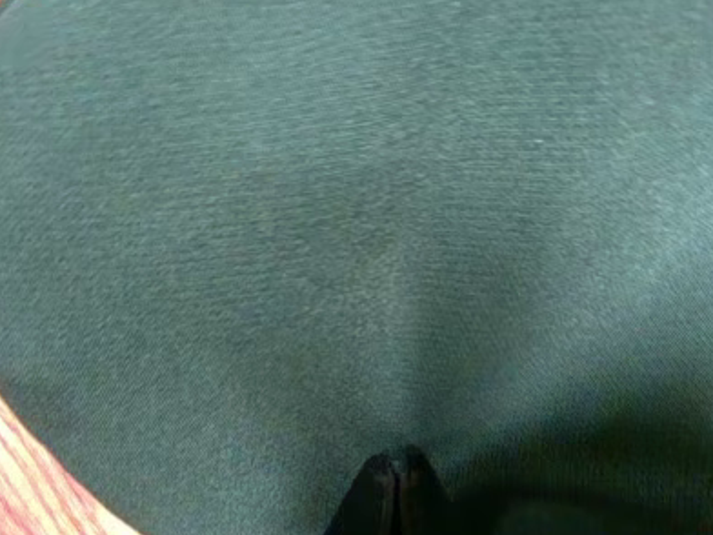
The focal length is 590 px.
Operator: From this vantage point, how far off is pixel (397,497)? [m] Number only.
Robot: 0.080
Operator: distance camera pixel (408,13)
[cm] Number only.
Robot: 10.7
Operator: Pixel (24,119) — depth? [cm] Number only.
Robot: 11.3
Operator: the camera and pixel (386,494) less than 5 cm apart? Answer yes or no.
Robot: No.
